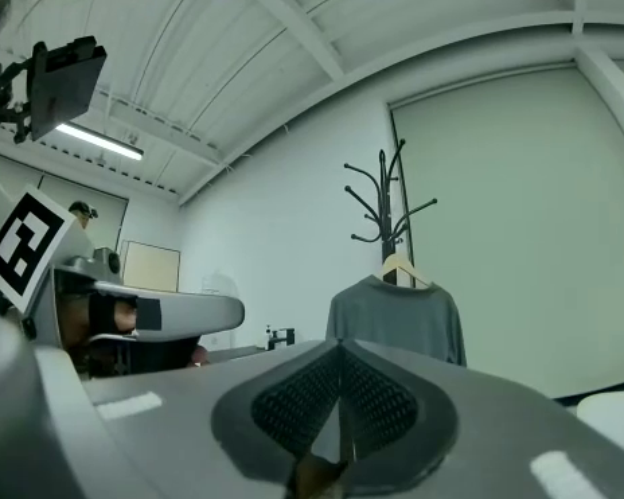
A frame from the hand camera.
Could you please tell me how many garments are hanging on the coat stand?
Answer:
There is one garment hanging on it.
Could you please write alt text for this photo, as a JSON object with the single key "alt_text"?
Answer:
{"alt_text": "Wide-angle view over a gripper in a white-walled room, with a shirt on a wooden hanger and robotic equipment to the left."}
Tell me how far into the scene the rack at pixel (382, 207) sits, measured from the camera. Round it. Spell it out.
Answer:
Seventy-two centimetres.
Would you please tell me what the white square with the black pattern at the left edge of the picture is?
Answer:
A printed fiducial marker
